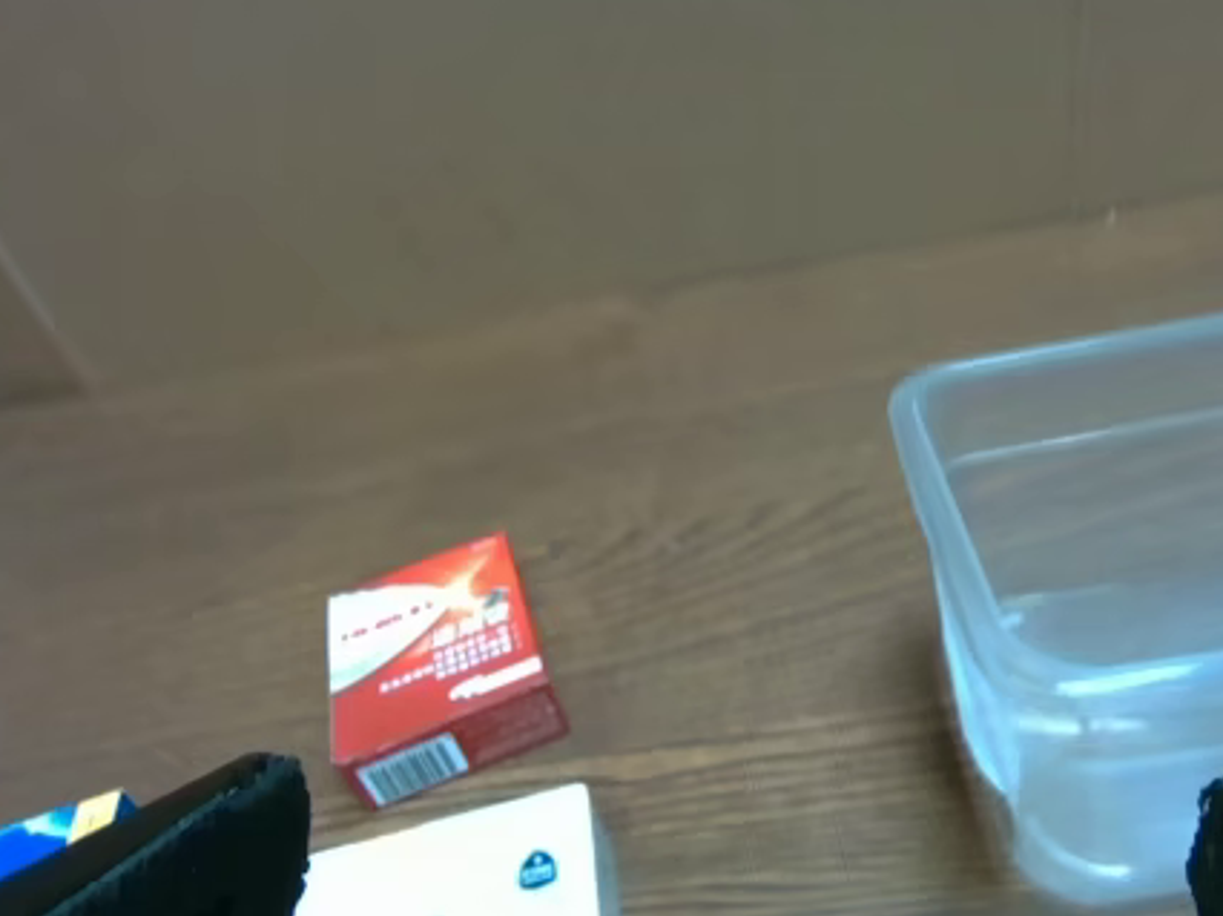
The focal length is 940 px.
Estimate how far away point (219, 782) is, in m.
0.083
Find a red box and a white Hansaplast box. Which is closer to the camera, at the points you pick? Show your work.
Red box: at (440, 684), depth ≈ 31.1 cm
White Hansaplast box: at (466, 905), depth ≈ 23.6 cm
Compare the depths: 23.6 < 31.1
Closer: white Hansaplast box
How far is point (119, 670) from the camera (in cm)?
38.6
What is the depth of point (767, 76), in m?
0.541
